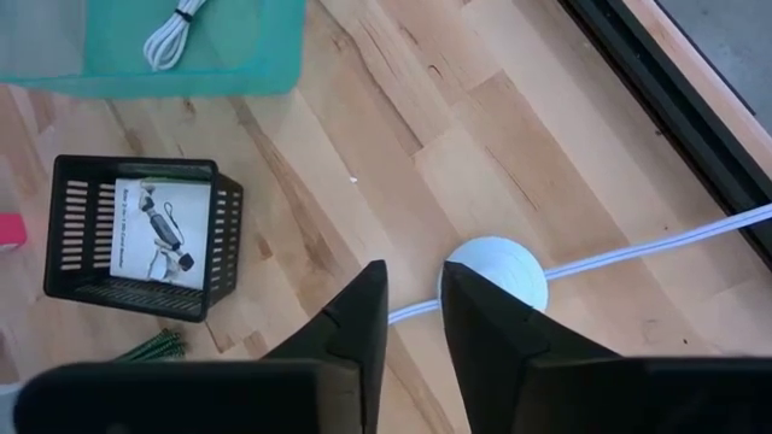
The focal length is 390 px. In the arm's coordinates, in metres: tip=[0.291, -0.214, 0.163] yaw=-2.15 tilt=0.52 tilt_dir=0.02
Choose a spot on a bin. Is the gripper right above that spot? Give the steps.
Bin: at (79, 281)
Going straight down, the gripper lands at: (472, 257)
Gap right in the picture ≈ -0.312 m
Gap up in the picture ≈ -0.024 m
Picture right, in the arm's axes = (cos(yaw), sin(yaw)) = (cos(-2.15), sin(-2.15)) = (-0.547, -0.837)
Picture up, in the arm's axes = (-sin(yaw), cos(yaw)) = (0.837, -0.547)
Move = gap right × picture right + gap up × picture up = -0.312 × (-0.547, -0.837) + (-0.024) × (0.837, -0.547) = (0.151, 0.274) m
Goal = tip + move = (0.291, -0.214) + (0.151, 0.274) = (0.442, 0.060) m
Length of the move = √(0.151² + 0.274²) = 0.313 m
Lined up (within 0.02 m)? 0.313 ≥ 0.02, so no
